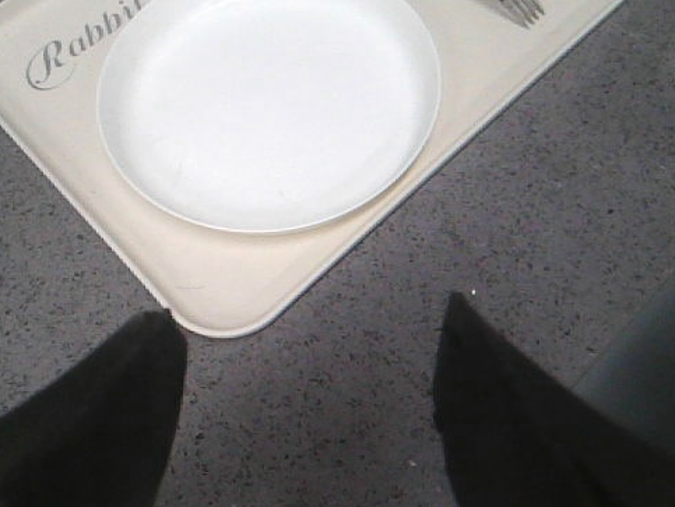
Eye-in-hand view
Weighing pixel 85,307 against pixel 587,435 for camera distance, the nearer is pixel 587,435.
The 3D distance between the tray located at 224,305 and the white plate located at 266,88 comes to 128mm.
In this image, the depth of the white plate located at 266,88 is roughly 378mm.
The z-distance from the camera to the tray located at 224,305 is 329mm.
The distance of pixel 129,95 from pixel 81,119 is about 31mm.
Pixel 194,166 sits 359mm from the camera.
